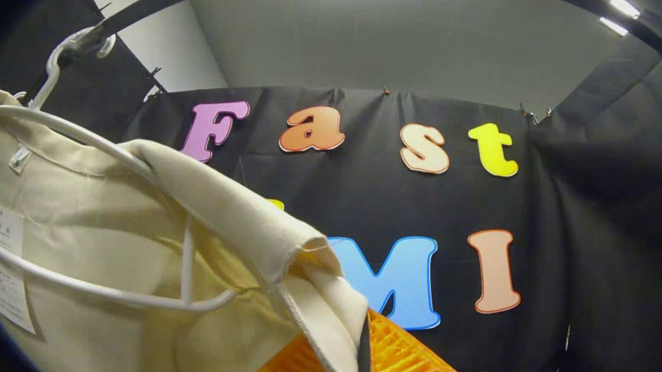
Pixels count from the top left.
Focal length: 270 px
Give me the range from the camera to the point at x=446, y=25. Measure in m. That's 1.52 m.
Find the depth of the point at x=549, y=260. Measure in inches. Maybe 23 in.
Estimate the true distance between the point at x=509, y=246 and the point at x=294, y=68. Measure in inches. Roughly 91 in.
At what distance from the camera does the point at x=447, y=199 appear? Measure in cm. It's about 75 cm away.
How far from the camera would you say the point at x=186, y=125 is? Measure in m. I'd say 0.93 m.
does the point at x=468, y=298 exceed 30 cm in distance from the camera Yes
